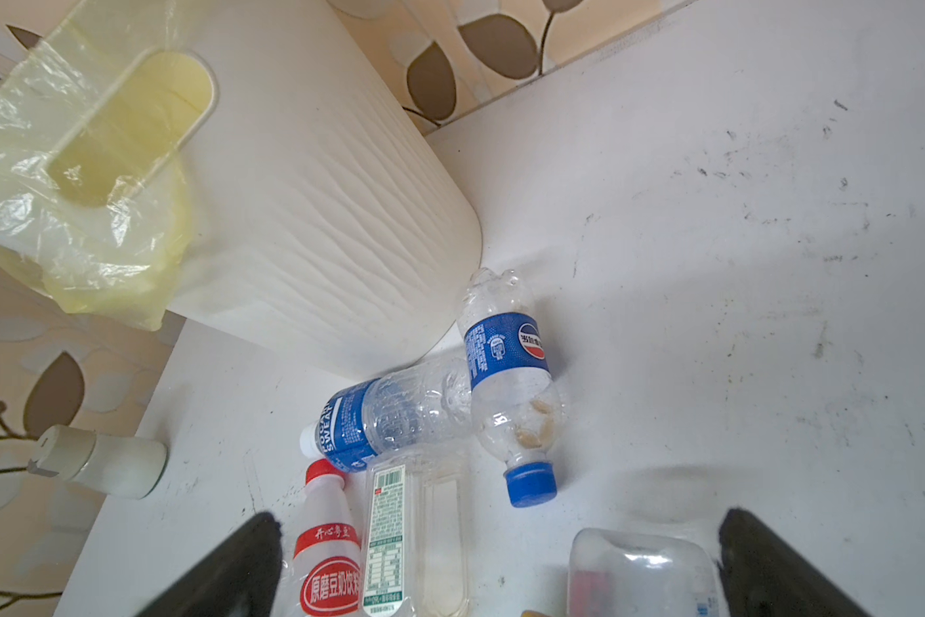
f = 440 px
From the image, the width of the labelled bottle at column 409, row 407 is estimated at 5.2 cm.
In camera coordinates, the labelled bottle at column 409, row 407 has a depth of 31.3 cm.
